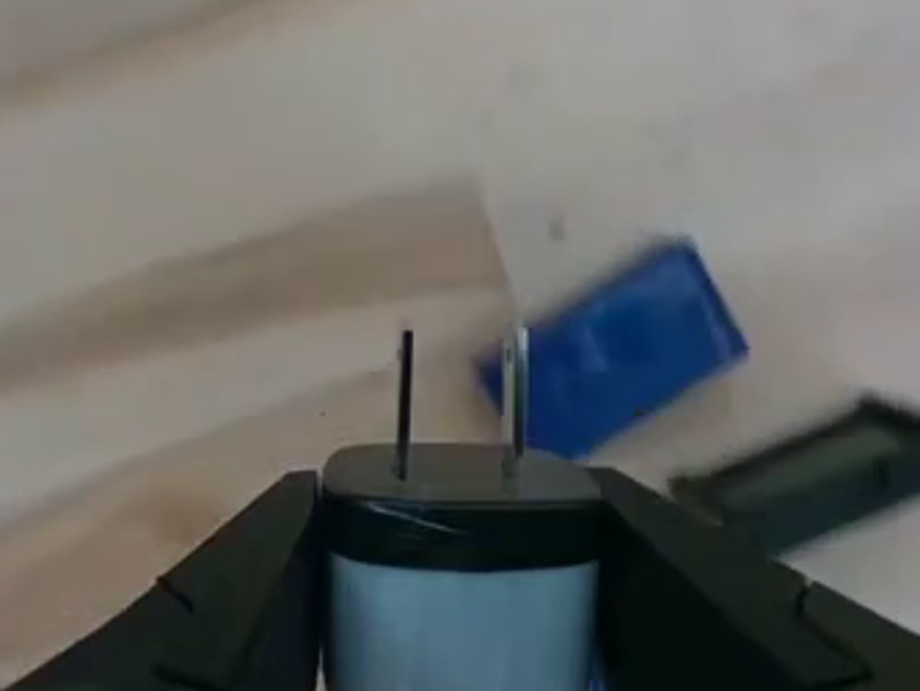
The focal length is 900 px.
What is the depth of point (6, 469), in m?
0.224
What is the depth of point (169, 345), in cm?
22.2
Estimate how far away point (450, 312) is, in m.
0.224
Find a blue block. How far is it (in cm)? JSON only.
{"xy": [640, 337], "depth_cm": 21.1}
